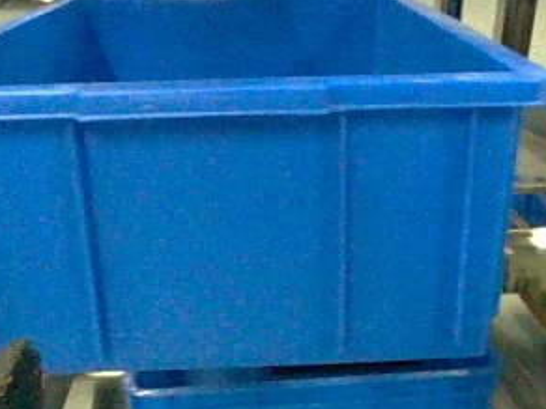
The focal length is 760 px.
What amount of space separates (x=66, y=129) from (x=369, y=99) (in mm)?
148

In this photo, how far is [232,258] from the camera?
0.41m

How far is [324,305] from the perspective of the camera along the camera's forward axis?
1.378 feet

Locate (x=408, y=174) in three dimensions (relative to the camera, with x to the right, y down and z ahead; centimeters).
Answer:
(7.0, -1.5, 38.8)

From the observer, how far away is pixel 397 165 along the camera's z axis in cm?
38.6

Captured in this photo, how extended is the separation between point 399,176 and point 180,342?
15.4 cm

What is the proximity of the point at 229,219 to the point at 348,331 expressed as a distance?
96 mm

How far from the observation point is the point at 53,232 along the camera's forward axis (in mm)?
398

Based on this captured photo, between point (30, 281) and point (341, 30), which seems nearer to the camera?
point (30, 281)

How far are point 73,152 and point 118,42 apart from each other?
464 mm

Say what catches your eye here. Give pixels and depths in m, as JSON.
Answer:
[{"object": "blue crate", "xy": [214, 170], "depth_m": 0.384}]

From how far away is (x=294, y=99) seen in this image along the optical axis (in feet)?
1.19

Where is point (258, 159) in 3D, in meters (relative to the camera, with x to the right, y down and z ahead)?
(-0.007, -0.023, 0.382)

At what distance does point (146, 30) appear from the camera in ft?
2.64

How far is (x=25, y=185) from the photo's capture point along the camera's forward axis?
0.39 metres

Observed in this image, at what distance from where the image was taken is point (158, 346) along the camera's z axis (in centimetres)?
43.0

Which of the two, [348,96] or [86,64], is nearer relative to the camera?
[348,96]
